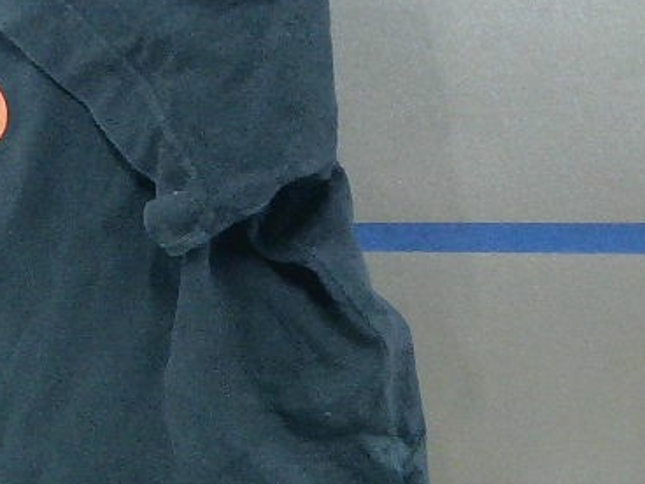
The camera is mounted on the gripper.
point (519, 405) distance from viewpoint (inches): 10
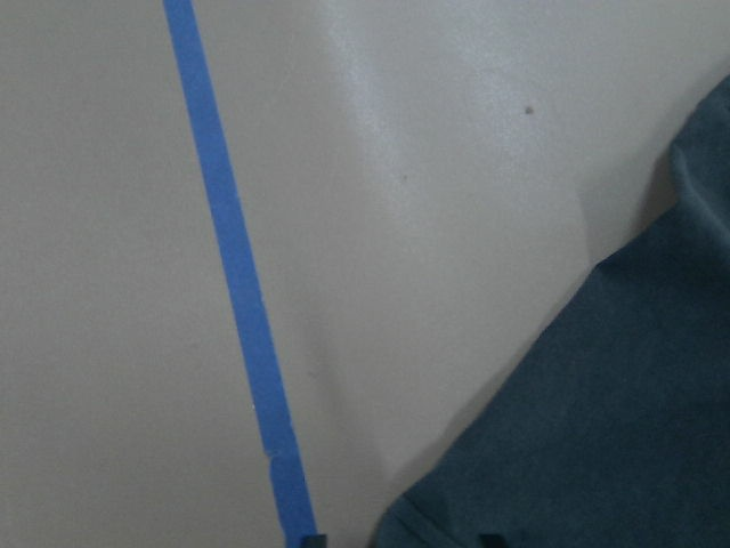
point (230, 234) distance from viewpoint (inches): 7
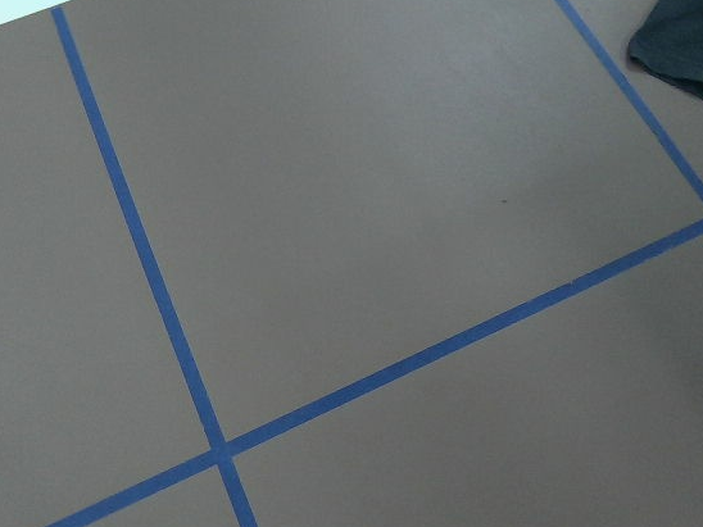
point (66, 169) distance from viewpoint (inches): 18
